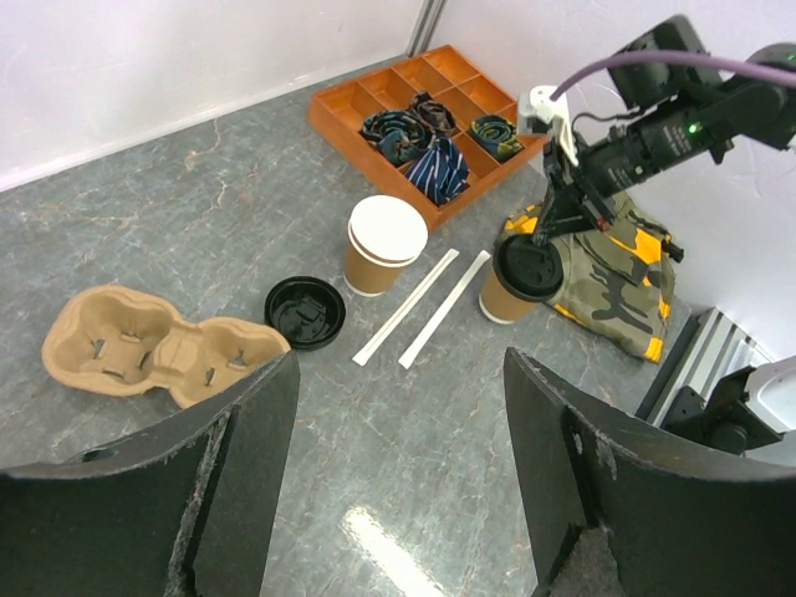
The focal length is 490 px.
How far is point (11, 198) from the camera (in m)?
0.529
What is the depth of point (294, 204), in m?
0.653
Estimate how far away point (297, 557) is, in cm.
44.7
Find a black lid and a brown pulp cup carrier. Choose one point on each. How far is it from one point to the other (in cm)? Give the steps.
Black lid: at (305, 307), depth ≈ 56.4 cm
Brown pulp cup carrier: at (117, 341), depth ≈ 48.8 cm
Difference in the image plane ≈ 17.8 cm
Depth difference = 56.4 - 48.8 = 7.6 cm
Straight-line distance = √(difference in the image plane² + depth difference²) = √(17.8² + 7.6²) = 19.4 cm
